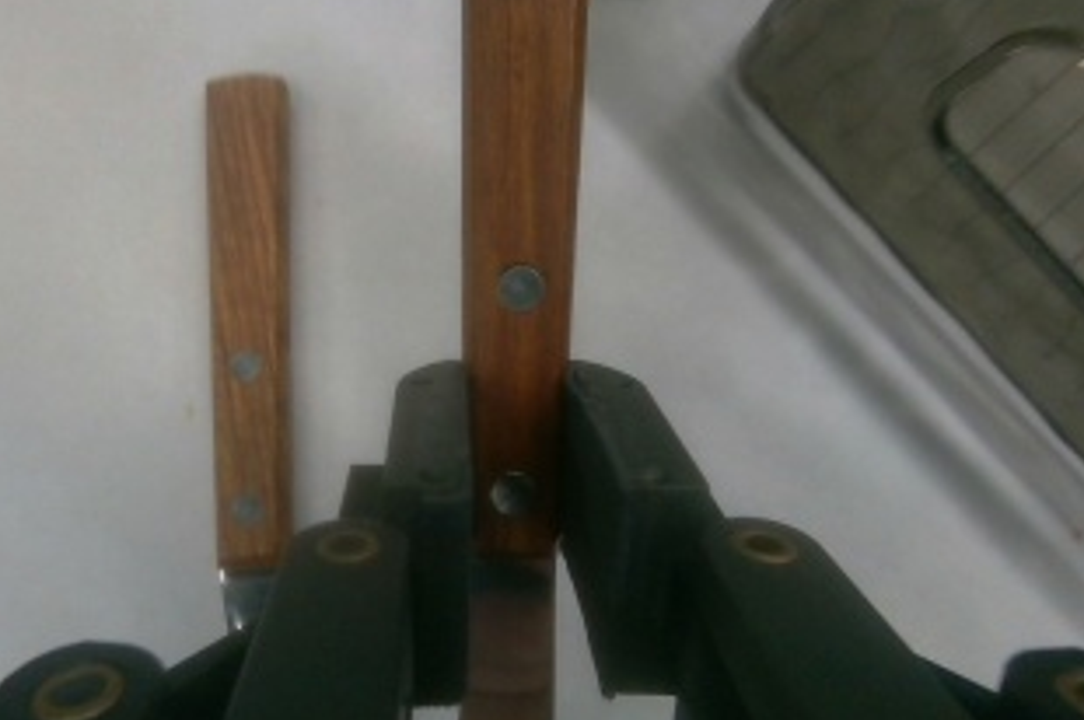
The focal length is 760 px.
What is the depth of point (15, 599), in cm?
15.0
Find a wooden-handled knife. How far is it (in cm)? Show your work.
Pixel: (243, 99)
Opposite edges: (213, 351), (286, 350)
Span in pixels = √((286 − 213)² + (351 − 350)²) = 73 px
True span ≈ 1.4 cm
Distance from the camera = focal length × true span / span in pixels = 760 × 1.4 / 73 = 14.6 cm
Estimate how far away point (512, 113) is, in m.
0.079
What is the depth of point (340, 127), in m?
0.165
